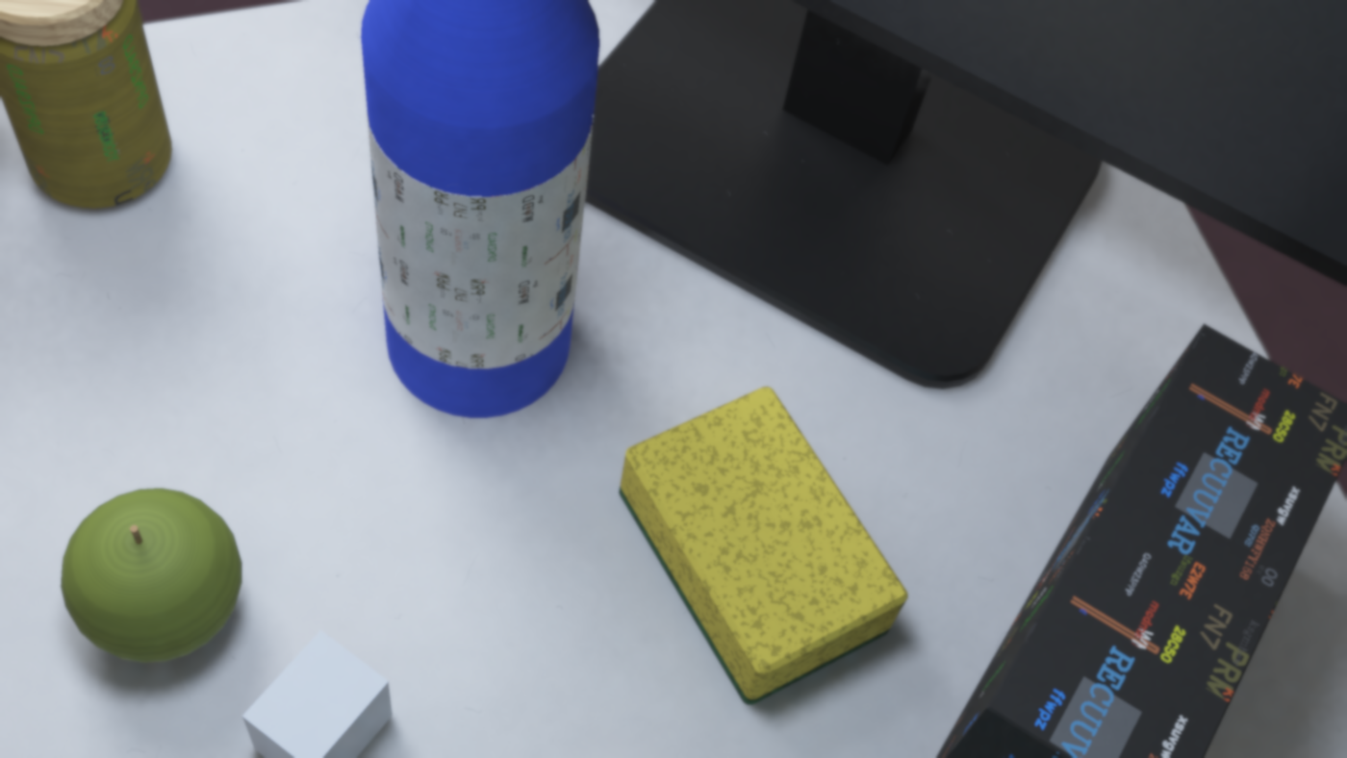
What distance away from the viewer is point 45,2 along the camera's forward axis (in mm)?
601

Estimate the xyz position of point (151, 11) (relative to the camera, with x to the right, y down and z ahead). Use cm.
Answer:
(-51.3, -36.2, 162.1)

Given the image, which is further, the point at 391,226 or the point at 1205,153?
the point at 1205,153

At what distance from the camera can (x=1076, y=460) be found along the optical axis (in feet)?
2.25

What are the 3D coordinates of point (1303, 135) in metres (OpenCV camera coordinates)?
(0.227, -0.088, 0.595)

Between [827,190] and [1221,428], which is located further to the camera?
[827,190]

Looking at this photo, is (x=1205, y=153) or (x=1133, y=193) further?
(x=1133, y=193)

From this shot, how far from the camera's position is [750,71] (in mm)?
761

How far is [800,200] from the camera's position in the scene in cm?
72.7

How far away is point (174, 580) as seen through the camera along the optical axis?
56.3 cm

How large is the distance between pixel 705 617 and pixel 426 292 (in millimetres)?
158

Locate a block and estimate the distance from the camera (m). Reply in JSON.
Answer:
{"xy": [319, 705], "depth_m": 0.564}

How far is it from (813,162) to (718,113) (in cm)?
4.9

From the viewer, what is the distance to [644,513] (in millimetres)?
634

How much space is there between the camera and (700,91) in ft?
2.47

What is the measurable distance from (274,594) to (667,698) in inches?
6.00

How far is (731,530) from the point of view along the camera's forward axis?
0.61 m

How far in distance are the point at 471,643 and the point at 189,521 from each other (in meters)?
0.11
